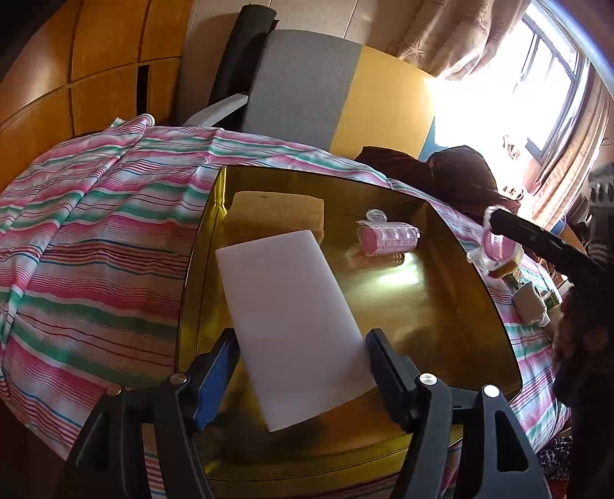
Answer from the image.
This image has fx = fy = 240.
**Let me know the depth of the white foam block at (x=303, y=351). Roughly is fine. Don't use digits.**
one hundred two millimetres

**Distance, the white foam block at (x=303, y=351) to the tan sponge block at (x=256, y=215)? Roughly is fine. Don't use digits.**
one hundred sixteen millimetres

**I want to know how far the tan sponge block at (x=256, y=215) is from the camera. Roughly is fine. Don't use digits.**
one hundred seventy-nine millimetres

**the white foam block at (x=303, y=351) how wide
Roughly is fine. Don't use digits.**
fifty-six millimetres

